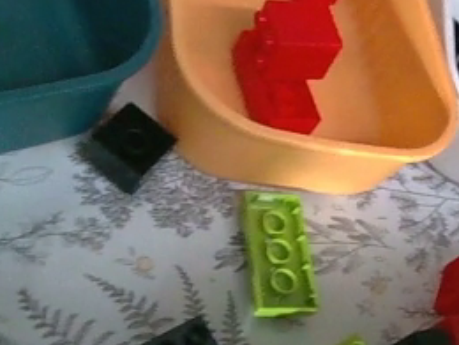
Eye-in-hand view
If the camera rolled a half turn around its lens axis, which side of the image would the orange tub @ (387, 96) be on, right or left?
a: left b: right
a
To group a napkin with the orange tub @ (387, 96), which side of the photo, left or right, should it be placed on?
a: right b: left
a
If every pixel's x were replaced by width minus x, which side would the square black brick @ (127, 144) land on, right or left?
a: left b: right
b
